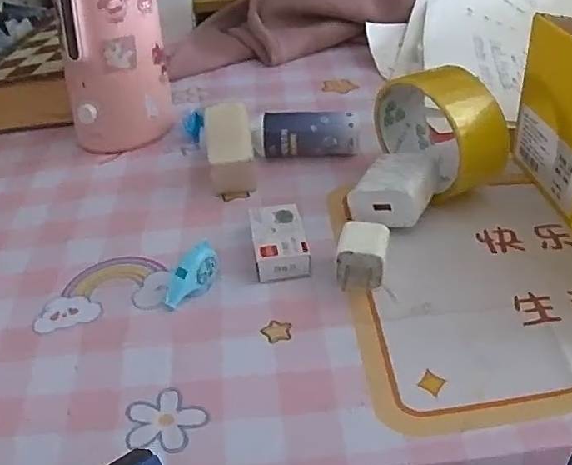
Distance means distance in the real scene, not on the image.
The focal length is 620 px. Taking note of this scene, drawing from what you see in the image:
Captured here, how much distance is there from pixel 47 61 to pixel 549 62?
46.0 cm

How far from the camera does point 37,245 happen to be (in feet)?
1.333

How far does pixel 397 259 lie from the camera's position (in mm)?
369

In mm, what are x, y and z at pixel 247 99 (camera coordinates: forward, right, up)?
(573, -37, 124)

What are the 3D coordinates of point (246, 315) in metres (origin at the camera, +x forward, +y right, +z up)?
(0.338, -0.022, -0.045)

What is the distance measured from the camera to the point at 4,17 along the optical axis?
0.812 m

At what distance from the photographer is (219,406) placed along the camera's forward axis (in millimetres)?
288

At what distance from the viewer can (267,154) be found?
18.43 inches

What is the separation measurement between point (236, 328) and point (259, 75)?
0.363 m

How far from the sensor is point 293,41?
0.650 metres

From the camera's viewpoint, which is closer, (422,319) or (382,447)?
(382,447)

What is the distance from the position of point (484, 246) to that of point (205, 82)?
357mm

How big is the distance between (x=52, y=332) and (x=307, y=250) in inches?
6.11

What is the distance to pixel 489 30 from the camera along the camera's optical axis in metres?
0.649

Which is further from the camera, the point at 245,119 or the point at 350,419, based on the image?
the point at 245,119

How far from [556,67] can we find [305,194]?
19.4 centimetres

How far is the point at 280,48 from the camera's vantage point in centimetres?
64.0

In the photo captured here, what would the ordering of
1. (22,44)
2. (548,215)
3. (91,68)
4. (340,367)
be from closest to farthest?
(340,367)
(548,215)
(91,68)
(22,44)

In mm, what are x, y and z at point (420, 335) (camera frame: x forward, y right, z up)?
(316, 70, -53)

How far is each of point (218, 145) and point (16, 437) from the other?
0.741ft

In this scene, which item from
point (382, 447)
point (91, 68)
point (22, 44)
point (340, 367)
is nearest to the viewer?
point (382, 447)

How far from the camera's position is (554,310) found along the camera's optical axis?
325mm

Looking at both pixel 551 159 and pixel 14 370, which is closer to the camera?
pixel 14 370
